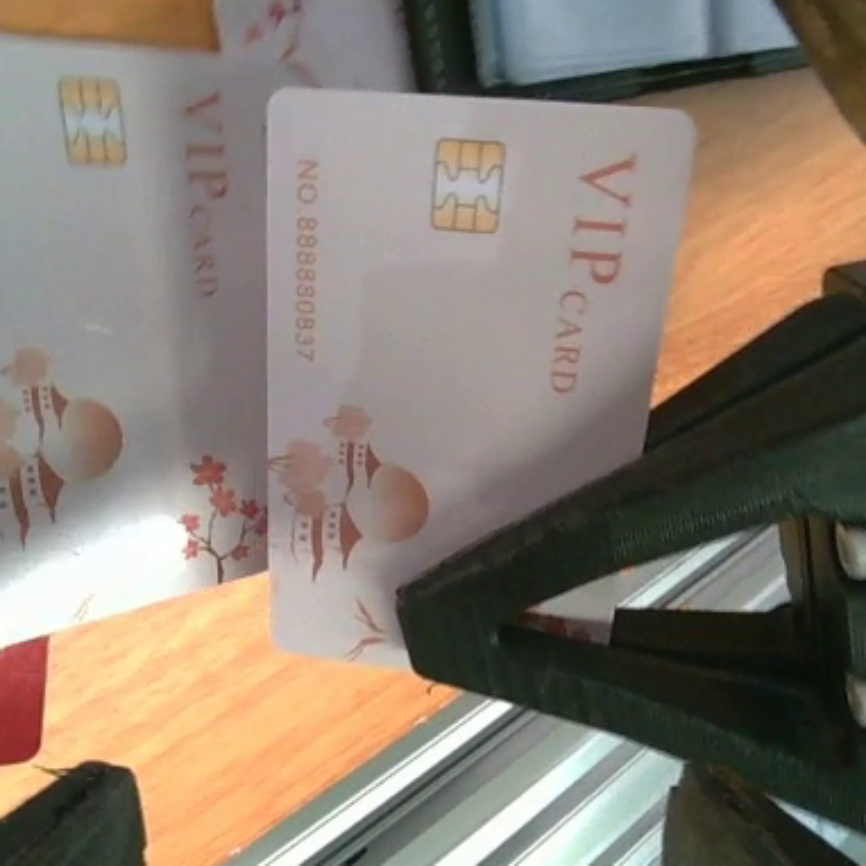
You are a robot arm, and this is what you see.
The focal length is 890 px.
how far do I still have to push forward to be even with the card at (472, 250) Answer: roughly 1.9 inches
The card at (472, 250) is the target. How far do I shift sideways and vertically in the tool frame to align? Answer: 0.3 inches to the right, 2.0 inches up
